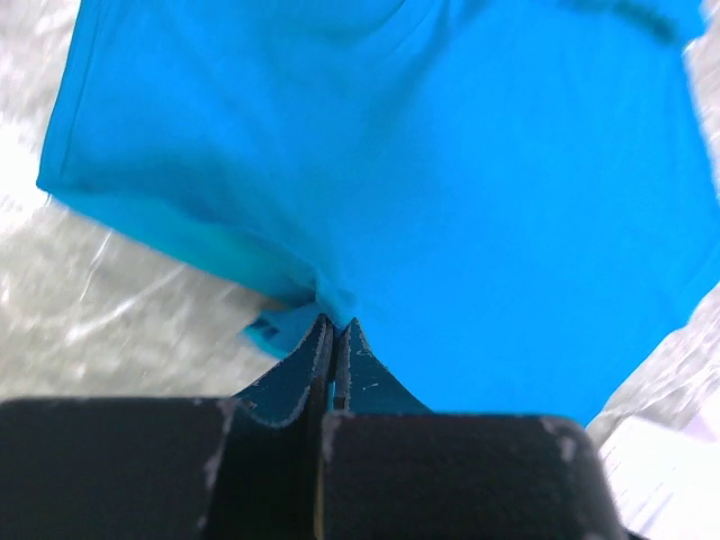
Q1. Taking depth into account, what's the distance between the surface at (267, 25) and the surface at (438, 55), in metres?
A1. roughly 0.110m

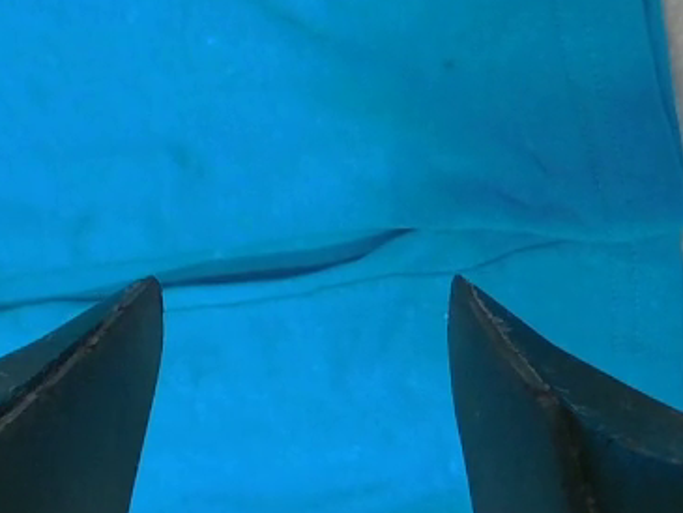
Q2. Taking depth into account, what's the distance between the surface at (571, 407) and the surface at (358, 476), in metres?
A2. roughly 0.191m

